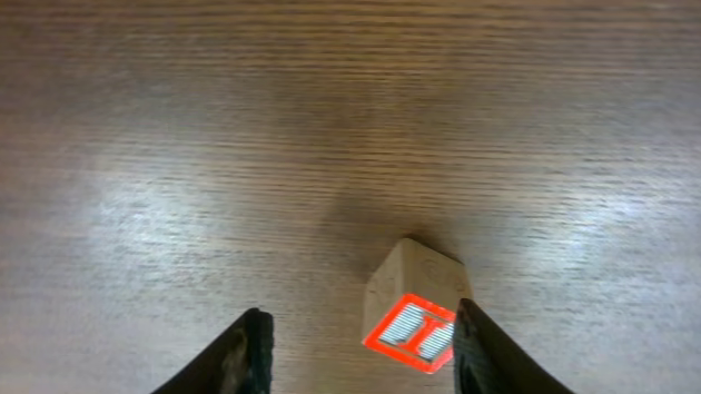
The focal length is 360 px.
Q1. Pixel (x=537, y=266) — depth (m)? Round it.
A1. 0.14

Q2. distance camera pixel (x=55, y=352)
In m, please. Round it.
A2. 0.20

Q3. How far does pixel (x=537, y=266) sit from pixel (x=55, y=352) (m)? Round it.
A3. 0.25

Q4. is pixel (x=75, y=363) behind pixel (x=120, y=76) depth-wise
Yes or no?
A4. yes

Q5. Please tell me the depth of pixel (x=216, y=66) as seen from the camera. In m, please. Round it.
A5. 0.11

Q6. Please tell me the depth of pixel (x=479, y=356) as seen from the camera. In m, please. Round it.
A6. 0.07

